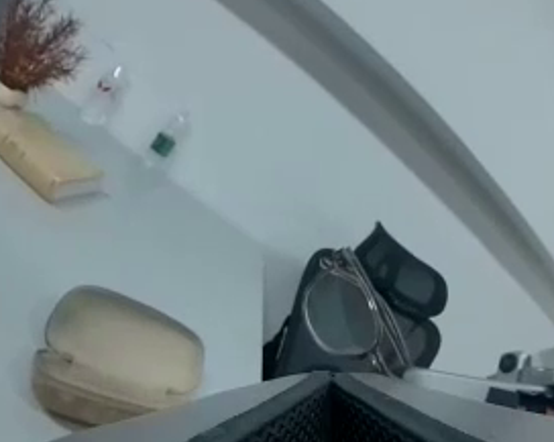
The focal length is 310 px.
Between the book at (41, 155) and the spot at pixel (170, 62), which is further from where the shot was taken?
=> the spot at pixel (170, 62)
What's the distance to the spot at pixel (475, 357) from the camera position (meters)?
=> 1.245 m or so.
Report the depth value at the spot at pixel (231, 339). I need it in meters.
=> Roughly 0.481 m from the viewpoint.
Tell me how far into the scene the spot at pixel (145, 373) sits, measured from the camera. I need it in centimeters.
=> The depth is 27.0 cm.
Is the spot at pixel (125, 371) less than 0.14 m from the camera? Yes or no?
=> No.
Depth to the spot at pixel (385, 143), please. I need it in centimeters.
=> 103.1 cm from the camera.
